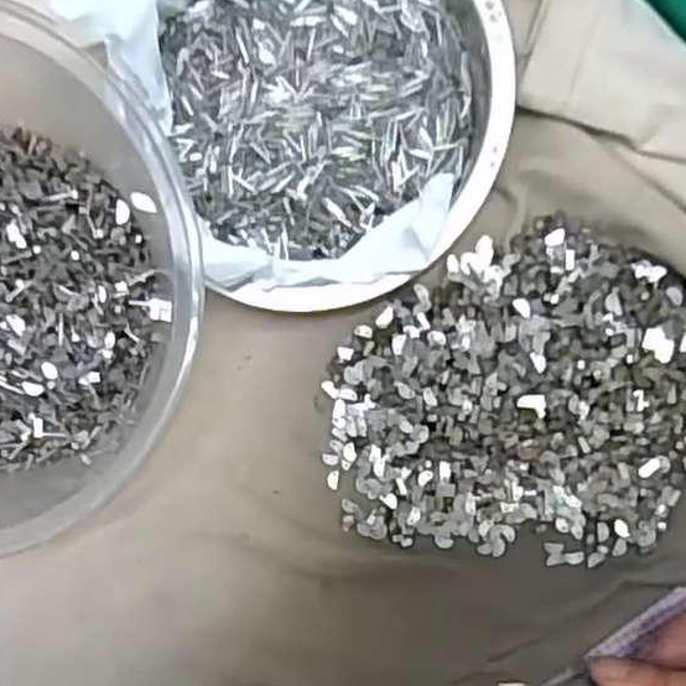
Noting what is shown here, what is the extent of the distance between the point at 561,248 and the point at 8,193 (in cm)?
17.6

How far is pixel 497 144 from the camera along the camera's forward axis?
0.888ft

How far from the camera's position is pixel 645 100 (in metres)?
0.28

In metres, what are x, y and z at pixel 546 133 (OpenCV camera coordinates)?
(0.061, -0.061, 0.281)

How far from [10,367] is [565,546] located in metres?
0.20

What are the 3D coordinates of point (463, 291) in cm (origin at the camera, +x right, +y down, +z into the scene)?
(3.8, -1.4, 28.1)

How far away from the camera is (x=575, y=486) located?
281 millimetres

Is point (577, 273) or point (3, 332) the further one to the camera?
point (577, 273)

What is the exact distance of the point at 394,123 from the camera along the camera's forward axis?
286 millimetres

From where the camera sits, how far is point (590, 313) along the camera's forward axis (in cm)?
27.7

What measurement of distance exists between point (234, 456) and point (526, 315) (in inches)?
4.17

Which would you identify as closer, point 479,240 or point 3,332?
point 3,332

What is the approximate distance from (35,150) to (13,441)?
0.09 meters

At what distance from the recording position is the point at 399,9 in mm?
289

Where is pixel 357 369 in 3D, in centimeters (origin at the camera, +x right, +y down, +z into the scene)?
(0.4, 1.1, 27.9)

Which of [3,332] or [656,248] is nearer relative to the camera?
[3,332]

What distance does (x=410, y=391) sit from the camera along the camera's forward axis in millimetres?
275

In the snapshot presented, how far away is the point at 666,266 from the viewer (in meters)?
0.29

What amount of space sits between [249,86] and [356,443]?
121 mm

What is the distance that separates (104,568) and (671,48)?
0.24m

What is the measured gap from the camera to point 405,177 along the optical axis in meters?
0.28
